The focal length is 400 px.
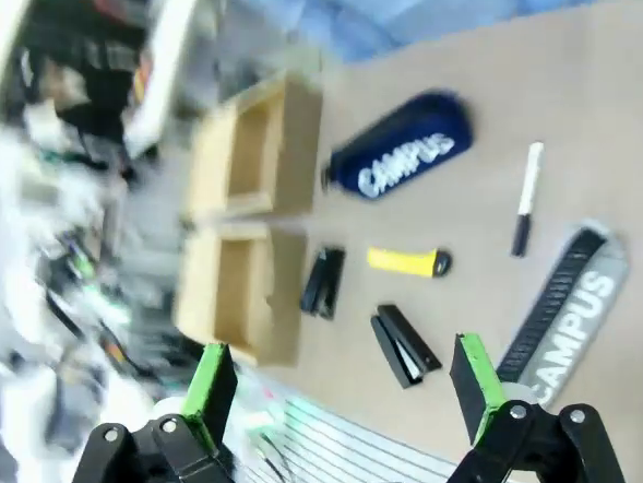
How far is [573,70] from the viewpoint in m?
0.389

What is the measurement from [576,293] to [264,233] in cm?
50.1

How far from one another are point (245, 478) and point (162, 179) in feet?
12.766

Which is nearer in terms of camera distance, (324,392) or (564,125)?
(564,125)

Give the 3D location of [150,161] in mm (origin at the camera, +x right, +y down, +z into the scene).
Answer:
(-2187, -1032, 4702)

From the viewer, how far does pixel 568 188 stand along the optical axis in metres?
0.390

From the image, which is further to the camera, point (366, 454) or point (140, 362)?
point (140, 362)

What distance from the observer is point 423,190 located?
0.549 metres

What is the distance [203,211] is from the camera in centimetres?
88.5

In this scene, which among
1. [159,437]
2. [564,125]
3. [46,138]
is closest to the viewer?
[159,437]

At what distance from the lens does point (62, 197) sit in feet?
16.730

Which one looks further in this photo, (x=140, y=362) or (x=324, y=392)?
(x=140, y=362)

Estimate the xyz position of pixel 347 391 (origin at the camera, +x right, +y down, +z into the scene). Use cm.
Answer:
(4.2, 24.0, 60.5)

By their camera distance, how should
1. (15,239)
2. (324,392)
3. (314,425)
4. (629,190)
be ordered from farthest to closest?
(15,239)
(314,425)
(324,392)
(629,190)

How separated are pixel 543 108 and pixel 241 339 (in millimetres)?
722

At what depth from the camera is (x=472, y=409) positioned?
0.108 meters

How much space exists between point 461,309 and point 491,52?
1.168 ft

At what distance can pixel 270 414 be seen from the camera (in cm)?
95.3

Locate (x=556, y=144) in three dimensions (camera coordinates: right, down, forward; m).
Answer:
(0.278, -0.115, 0.405)

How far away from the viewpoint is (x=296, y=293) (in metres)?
0.715

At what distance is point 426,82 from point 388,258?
276mm

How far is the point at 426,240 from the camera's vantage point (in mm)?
534

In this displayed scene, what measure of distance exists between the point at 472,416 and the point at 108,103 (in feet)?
16.858
